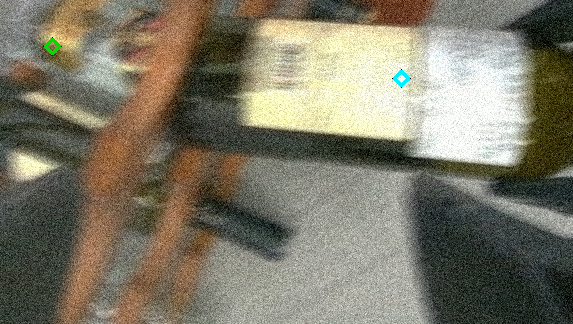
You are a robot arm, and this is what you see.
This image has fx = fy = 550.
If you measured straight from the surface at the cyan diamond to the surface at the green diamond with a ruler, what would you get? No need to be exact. About 11 inches apart.
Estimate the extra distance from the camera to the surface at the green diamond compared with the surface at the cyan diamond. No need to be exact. Depth difference is 6 inches.
